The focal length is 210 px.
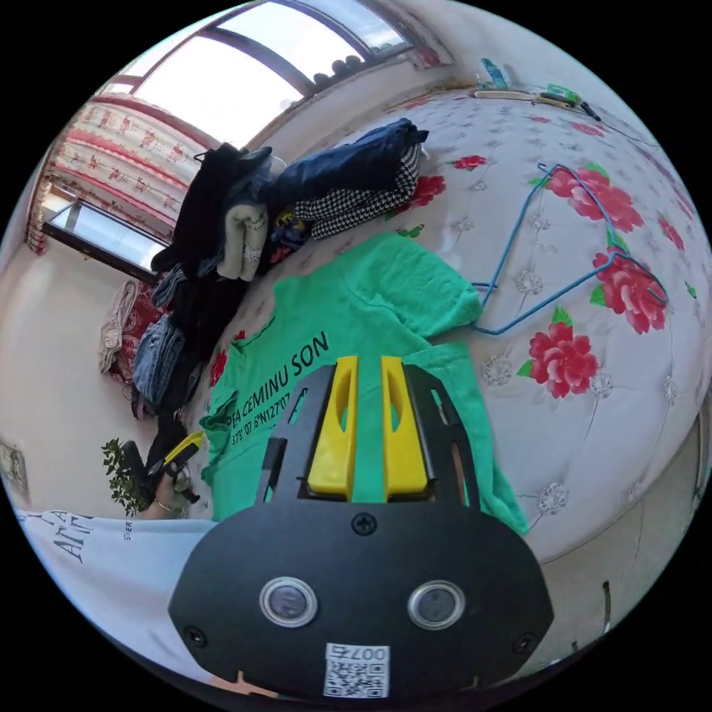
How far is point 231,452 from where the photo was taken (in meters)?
0.46

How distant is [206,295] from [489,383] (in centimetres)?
87.5

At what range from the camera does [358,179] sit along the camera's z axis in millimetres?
303

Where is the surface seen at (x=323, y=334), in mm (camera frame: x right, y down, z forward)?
(-54, -48, 372)

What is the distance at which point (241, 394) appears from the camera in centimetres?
50.6

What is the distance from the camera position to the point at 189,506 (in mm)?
615

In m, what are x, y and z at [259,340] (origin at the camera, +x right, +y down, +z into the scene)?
(-0.257, -0.056, 0.531)

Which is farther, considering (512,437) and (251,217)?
(251,217)

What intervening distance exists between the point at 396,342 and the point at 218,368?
708mm

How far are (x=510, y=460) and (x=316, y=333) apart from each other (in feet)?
1.18

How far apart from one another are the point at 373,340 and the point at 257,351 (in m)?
0.36

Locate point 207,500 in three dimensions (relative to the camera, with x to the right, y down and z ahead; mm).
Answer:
(-509, 482, 520)

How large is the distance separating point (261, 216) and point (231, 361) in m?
0.43

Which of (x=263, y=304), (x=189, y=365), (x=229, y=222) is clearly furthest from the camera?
(x=189, y=365)

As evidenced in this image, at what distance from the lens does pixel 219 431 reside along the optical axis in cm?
48.8

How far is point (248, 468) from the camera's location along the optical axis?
1.310 feet

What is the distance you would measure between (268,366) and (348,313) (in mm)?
240

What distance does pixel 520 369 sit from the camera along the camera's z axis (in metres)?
0.20

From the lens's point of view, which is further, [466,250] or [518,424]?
[466,250]

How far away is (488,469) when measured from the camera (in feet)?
0.57

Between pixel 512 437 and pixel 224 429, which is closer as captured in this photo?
pixel 512 437

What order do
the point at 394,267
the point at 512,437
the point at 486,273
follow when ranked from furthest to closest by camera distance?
the point at 394,267 → the point at 486,273 → the point at 512,437

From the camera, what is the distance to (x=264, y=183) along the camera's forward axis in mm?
376
